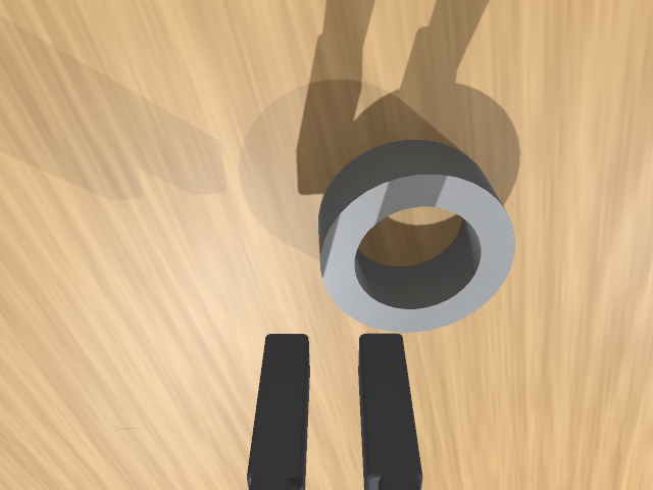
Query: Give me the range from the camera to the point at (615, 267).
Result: 16.8 cm
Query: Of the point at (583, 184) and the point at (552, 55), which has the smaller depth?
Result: the point at (552, 55)
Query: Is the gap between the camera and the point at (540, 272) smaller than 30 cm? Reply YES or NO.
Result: YES
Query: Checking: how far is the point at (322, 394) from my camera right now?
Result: 19.5 cm
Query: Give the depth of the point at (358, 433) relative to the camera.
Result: 20.9 cm
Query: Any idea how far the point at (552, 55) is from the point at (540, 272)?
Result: 6.6 cm
